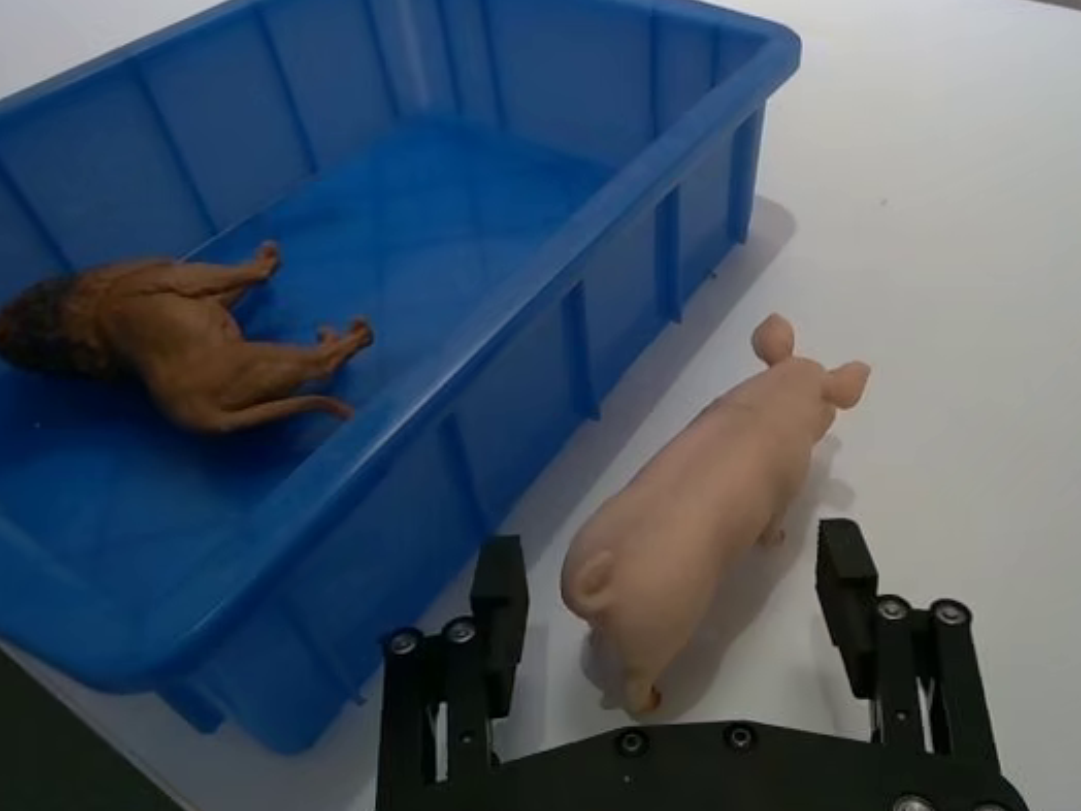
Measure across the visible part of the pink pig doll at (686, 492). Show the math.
Real size ≈ 3.1 cm
Edge pixels: (647, 462), (755, 544)
Size in the image = sqrt((755 - 647)^2 + (544 - 462)^2) = 136 px
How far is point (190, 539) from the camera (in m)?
0.209
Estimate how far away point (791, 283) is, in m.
0.283
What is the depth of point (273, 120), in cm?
29.1
